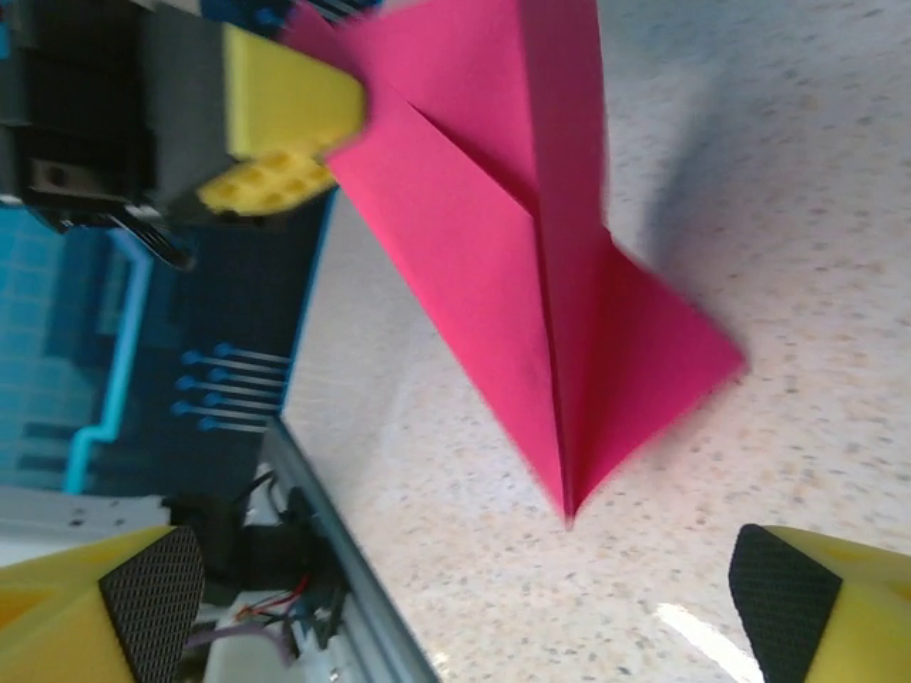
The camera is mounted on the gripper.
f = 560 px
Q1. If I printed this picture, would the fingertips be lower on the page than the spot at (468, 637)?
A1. no

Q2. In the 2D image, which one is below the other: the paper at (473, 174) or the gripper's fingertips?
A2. the gripper's fingertips

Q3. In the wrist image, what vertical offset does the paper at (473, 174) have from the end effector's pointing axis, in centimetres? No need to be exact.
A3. up 5 cm

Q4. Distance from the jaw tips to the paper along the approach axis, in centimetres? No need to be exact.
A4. 10 cm

